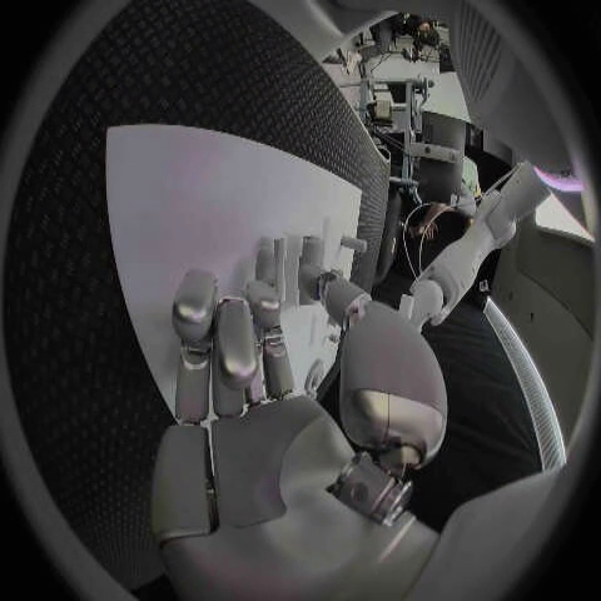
Identify whichever of the surface at 358,149 and the surface at 239,208 lies farther from the camera. Use a full sentence.
Answer:
Between the surface at 358,149 and the surface at 239,208, the object deeper in the scene is the surface at 358,149.
Identify whichever of the surface at 314,386 and the surface at 292,348 lies farther from the camera. Use a full sentence.
Answer:
Between the surface at 314,386 and the surface at 292,348, the object deeper in the scene is the surface at 314,386.
Identify whichever of the surface at 173,420 and the surface at 287,332 lies farther from the camera. Use a full sentence.
Answer:
Between the surface at 173,420 and the surface at 287,332, the object deeper in the scene is the surface at 287,332.
Using depth, how far is the surface at 287,332 from the surface at 358,149, in centimeters? Use a full sentence.
Answer:
Measured point to point, the surface at 287,332 and the surface at 358,149 are 31 centimeters apart.
Quick one: depth of the surface at 440,317, in centimeters? Use a full sentence.
Answer:
Seen from the camera, the surface at 440,317 lies at a depth of 34 centimeters.
how far is the surface at 292,348 from the surface at 440,317 in real life
In centimeters, please. Use a full sentence.
Answer:
distance from the surface at 440,317 to the surface at 292,348 is roughly 38 centimeters
